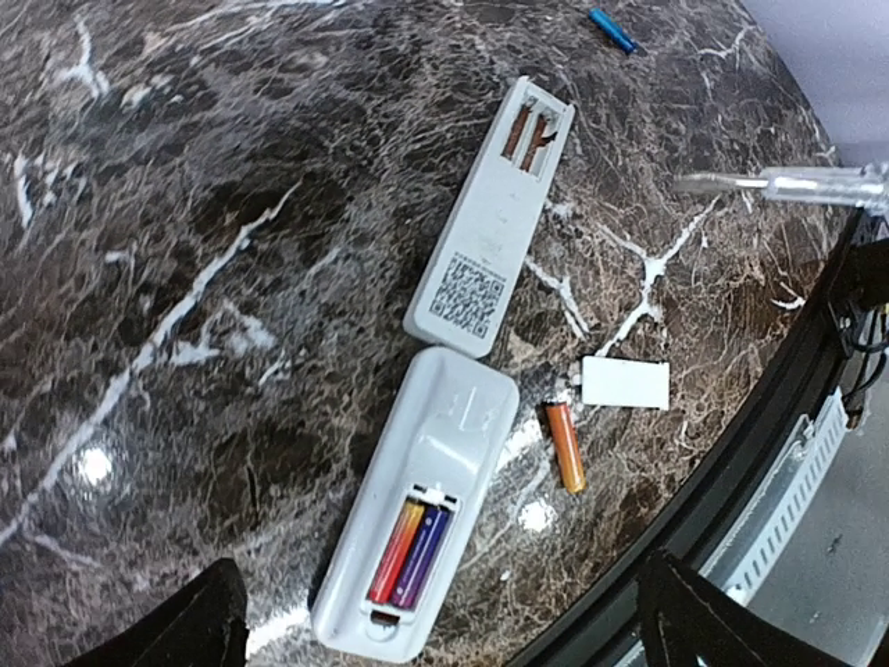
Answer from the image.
Which sits closer to the camera, the orange battery at (557, 410) or the purple battery at (434, 524), in this frame?
Options: the purple battery | the orange battery
the purple battery
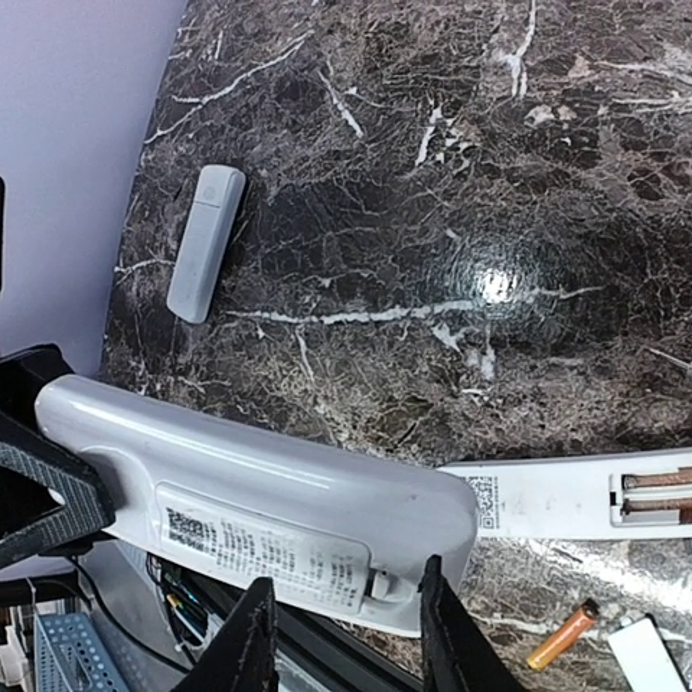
Which sits closer to the camera, the orange battery or the remote, in this frame?
Options: the orange battery | the remote
the orange battery
